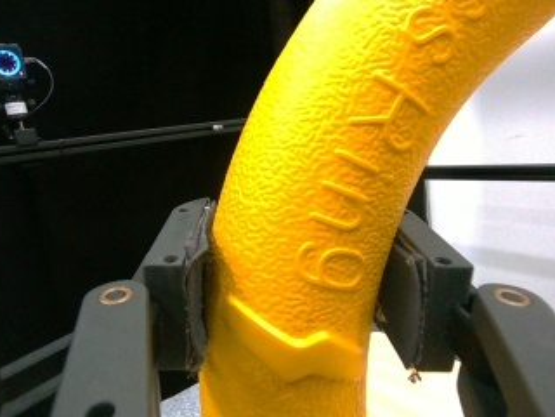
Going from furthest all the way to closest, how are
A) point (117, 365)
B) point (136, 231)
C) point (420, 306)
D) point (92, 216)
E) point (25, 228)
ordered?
1. point (136, 231)
2. point (92, 216)
3. point (25, 228)
4. point (420, 306)
5. point (117, 365)

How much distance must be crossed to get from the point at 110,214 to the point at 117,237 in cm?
7.0

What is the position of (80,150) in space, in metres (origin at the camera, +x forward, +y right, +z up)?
(0.899, -0.484, 0.143)

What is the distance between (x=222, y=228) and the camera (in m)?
0.081

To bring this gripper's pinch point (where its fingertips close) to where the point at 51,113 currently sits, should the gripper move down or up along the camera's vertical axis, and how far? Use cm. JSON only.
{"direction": "up", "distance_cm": 24.1}

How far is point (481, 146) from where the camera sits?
5.066 ft

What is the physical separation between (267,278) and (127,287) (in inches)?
1.06

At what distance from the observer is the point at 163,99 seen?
1.099 metres

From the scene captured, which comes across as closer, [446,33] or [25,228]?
[446,33]

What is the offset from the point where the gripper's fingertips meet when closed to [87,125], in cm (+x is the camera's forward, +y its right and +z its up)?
(84.8, -50.1, 22.3)

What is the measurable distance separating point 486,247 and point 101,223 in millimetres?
1524

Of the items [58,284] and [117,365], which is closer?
[117,365]

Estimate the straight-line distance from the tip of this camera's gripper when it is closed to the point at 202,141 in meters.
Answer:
1.102

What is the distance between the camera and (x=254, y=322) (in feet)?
0.247

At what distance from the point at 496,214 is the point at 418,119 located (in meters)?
1.745

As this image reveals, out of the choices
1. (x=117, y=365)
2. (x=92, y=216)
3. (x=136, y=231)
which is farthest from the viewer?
(x=136, y=231)

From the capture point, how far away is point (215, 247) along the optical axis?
82 mm

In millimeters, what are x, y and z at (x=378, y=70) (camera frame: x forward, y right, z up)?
(67, 18, 24)

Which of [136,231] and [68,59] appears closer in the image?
[68,59]

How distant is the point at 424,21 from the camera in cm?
6.6

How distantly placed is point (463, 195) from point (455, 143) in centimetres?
23.0

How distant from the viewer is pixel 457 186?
5.494ft

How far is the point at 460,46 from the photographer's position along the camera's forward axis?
0.068 m

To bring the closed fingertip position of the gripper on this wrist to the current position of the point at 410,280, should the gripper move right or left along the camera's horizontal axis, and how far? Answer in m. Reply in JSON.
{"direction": "right", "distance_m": 0.024}

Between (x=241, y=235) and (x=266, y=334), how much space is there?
20 millimetres

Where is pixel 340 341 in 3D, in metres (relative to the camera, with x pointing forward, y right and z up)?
(0.077, 0.013, -0.027)

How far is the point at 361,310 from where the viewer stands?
79 mm
